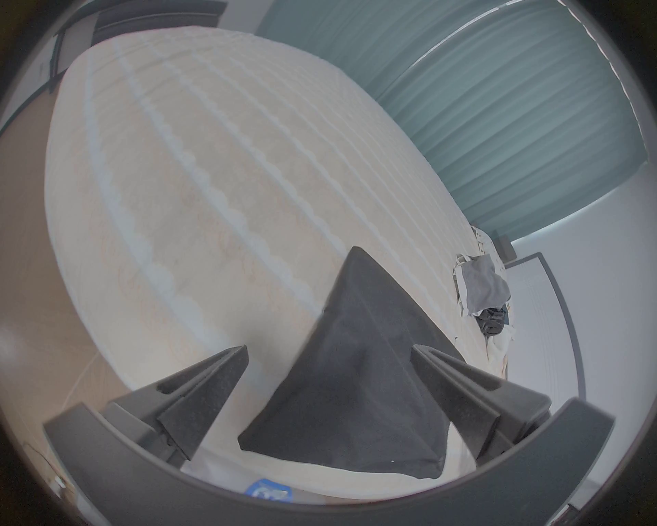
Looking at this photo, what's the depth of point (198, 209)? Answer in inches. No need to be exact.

Somewhere near 5 in.

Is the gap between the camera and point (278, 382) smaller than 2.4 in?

No.

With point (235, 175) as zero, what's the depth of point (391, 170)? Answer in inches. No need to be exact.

Depth difference is 10 in.

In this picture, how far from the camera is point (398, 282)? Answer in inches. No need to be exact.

Looks like 10 in.

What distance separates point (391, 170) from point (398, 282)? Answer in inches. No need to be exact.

I'd say 12 in.

